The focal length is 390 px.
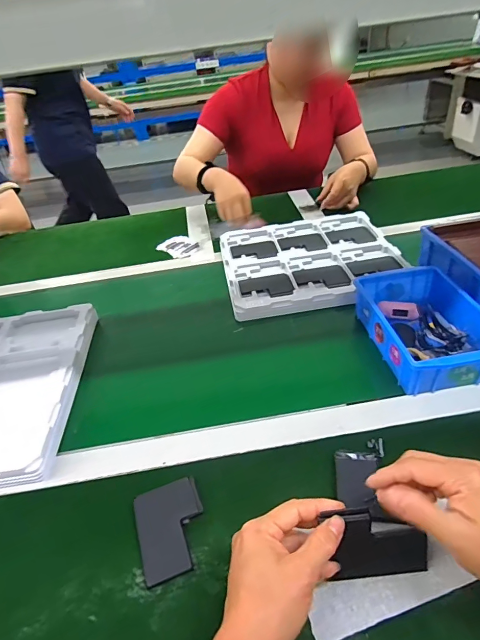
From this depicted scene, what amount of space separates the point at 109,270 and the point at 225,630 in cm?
67.6

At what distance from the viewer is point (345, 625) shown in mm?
315

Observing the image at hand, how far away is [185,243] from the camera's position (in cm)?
86.0

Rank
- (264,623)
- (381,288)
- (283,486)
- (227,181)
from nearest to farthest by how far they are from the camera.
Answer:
(264,623) < (283,486) < (381,288) < (227,181)

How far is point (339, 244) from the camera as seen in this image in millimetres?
777

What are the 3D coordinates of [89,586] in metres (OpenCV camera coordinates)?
(-0.135, 0.240, 0.354)

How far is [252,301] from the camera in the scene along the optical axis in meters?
0.65

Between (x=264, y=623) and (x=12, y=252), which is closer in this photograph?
(x=264, y=623)

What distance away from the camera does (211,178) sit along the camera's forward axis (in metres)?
0.89

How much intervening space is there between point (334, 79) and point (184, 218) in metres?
0.51

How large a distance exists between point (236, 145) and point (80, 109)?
1.10 m

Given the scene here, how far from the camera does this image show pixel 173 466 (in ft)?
1.46

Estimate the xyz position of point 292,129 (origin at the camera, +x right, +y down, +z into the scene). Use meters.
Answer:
(0.142, -0.518, 1.070)

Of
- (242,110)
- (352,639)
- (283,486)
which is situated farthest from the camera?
(242,110)

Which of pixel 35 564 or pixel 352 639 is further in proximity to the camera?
pixel 35 564

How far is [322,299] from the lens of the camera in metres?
0.65

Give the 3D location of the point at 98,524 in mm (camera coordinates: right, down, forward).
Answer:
(-144, 207, 399)

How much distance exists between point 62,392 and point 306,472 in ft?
1.07

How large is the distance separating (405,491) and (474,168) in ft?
3.71

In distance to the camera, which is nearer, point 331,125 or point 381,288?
point 381,288

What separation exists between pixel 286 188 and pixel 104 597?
3.505 feet

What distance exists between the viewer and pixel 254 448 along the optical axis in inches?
17.85

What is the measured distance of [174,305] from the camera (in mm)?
699
